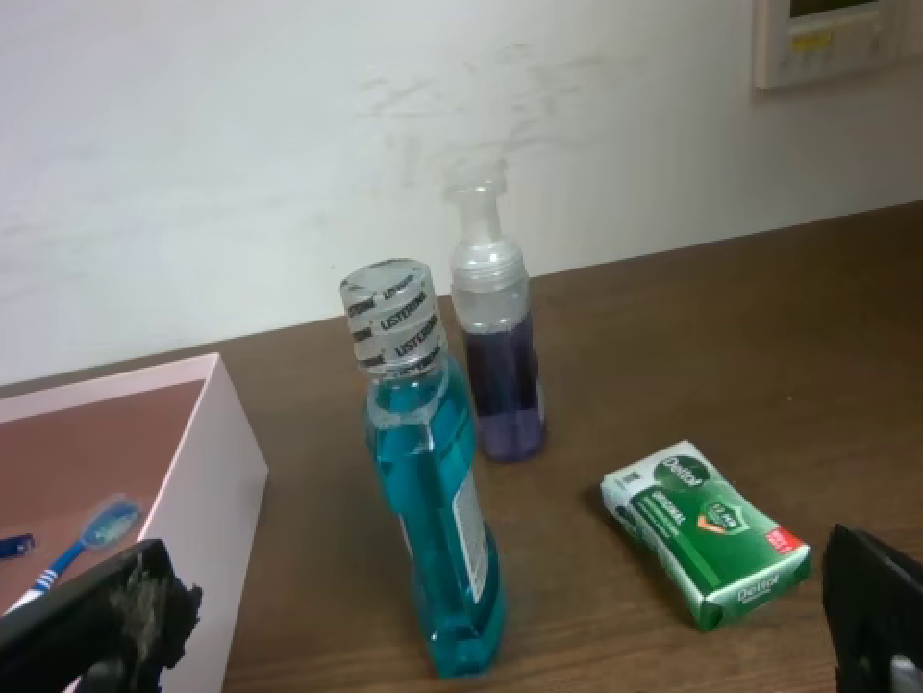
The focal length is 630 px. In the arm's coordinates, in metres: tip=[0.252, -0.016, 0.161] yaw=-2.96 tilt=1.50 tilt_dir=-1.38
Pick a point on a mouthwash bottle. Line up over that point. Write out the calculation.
Mouthwash bottle: at (416, 412)
Where the gripper would land: below the picture
Error right in the picture ≈ -0.028 m
Error up in the picture ≈ 0.109 m
Picture right, in the arm's axes = (cos(yaw), sin(yaw)) = (cos(-2.96), sin(-2.96)) = (-0.984, -0.181)
Picture up, in the arm's axes = (-sin(yaw), cos(yaw)) = (0.181, -0.984)
Move = error right × picture right + error up × picture up = -0.028 × (-0.984, -0.181) + 0.109 × (0.181, -0.984) = (0.047, -0.102) m
Target = tip + move = (0.252, -0.016) + (0.047, -0.102) = (0.299, -0.118) m
Distance to move = √(0.047² + (-0.102)²) = 0.112 m
Lined up before moving (within 0.02 m)? 0.112 ≥ 0.02, so no
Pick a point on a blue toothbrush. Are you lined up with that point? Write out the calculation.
Blue toothbrush: at (114, 522)
Where the gripper would land: below the picture
Error right in the picture ≈ -0.258 m
Error up in the picture ≈ 0.220 m
Picture right, in the arm's axes = (cos(yaw), sin(yaw)) = (cos(-2.96), sin(-2.96)) = (-0.984, -0.181)
Picture up, in the arm's axes = (-sin(yaw), cos(yaw)) = (0.181, -0.984)
Move = error right × picture right + error up × picture up = -0.258 × (-0.984, -0.181) + 0.220 × (0.181, -0.984) = (0.294, -0.170) m
Target = tip + move = (0.252, -0.016) + (0.294, -0.170) = (0.546, -0.186) m
Distance to move = √(0.294² + (-0.170)²) = 0.340 m
Lined up (within 0.02 m)? 0.340 ≥ 0.02, so no
